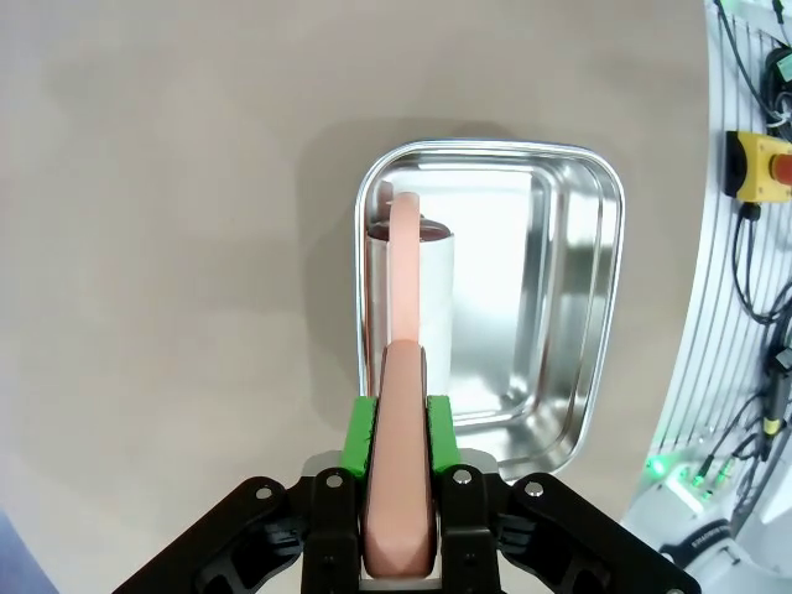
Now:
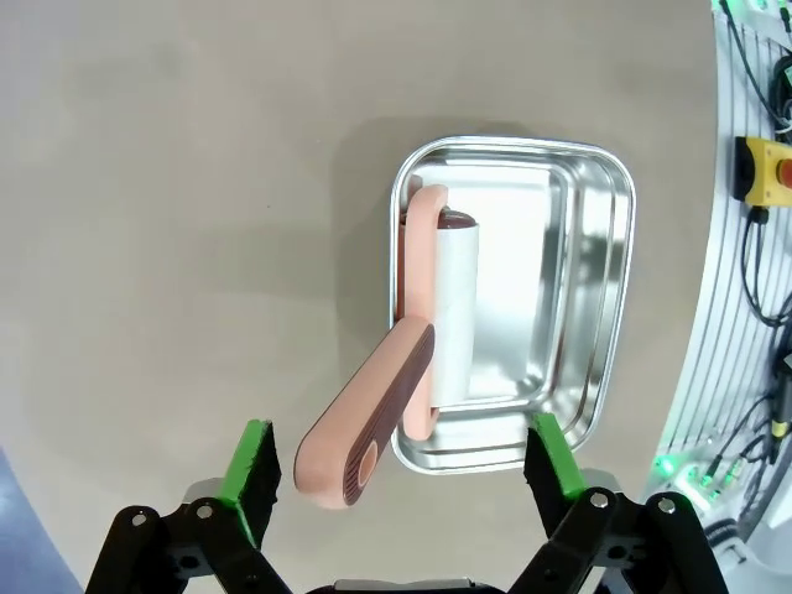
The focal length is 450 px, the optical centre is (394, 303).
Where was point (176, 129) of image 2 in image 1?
[132, 138]
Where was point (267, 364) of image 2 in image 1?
[236, 383]
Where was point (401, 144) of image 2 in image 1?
[368, 149]
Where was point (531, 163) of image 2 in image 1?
[511, 166]
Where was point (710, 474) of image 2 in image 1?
[702, 474]
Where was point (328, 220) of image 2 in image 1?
[293, 232]
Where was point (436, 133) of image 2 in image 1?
[406, 136]
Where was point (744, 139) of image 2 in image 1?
[735, 133]
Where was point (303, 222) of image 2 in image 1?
[267, 234]
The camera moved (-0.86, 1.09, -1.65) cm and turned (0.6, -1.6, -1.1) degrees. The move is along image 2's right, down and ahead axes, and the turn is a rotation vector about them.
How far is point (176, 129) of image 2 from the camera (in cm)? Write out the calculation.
Match in image 1: (132, 138)
Lens distortion: too large to triangulate
Depth by eye: about 22.1 cm
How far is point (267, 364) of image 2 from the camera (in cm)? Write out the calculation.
Match in image 1: (236, 383)
Lens distortion: too large to triangulate
Depth by eye: about 27.4 cm
